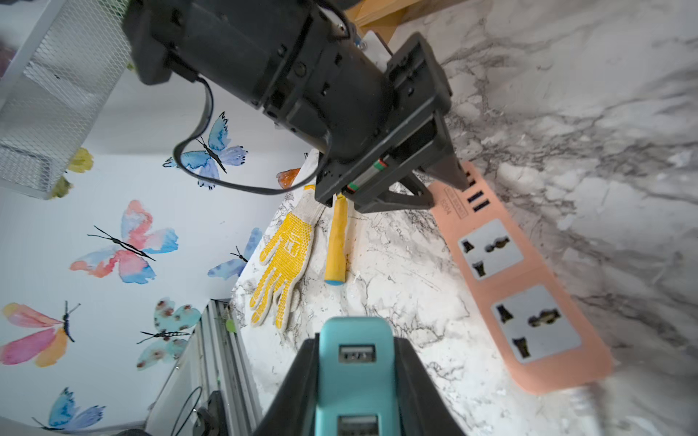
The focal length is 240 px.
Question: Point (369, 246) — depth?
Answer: 29.7 centimeters

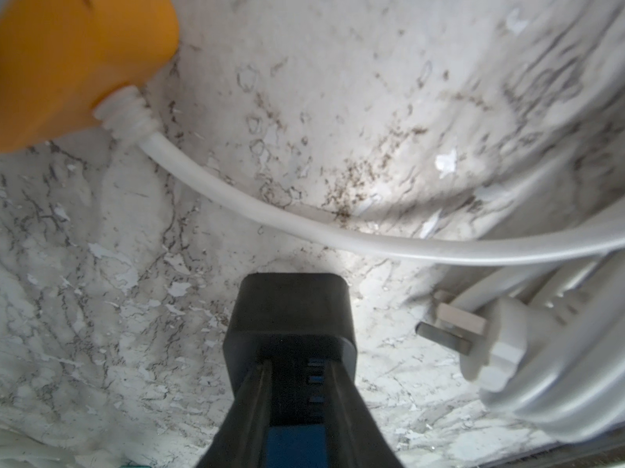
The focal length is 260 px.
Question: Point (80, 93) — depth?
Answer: 5.3 centimeters

